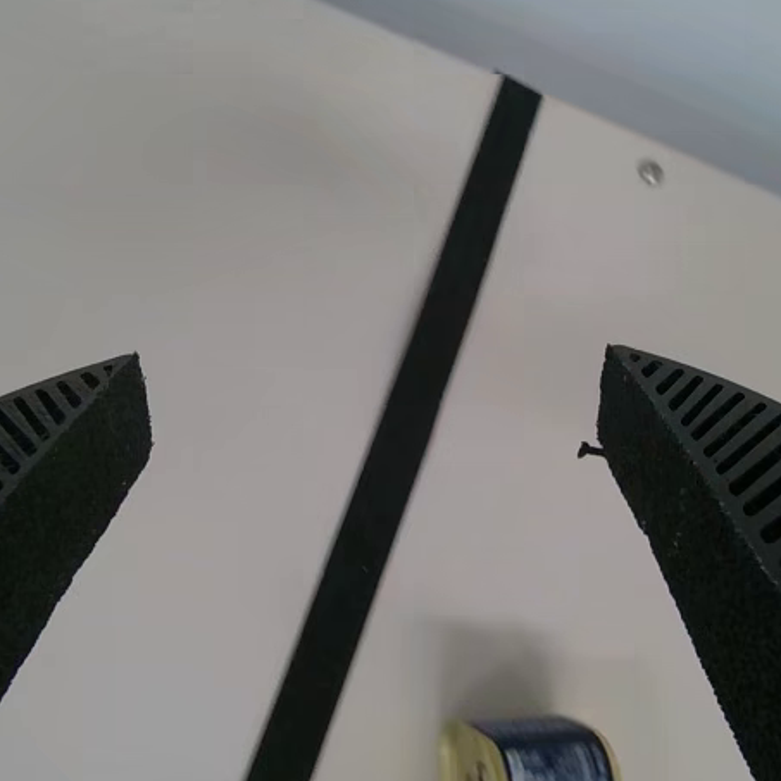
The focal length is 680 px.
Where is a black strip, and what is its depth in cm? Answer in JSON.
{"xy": [293, 738], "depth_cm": 25.7}
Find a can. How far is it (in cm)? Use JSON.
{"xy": [535, 752], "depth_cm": 22.3}
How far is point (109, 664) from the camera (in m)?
0.254
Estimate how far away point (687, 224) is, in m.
0.348
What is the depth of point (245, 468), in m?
0.281
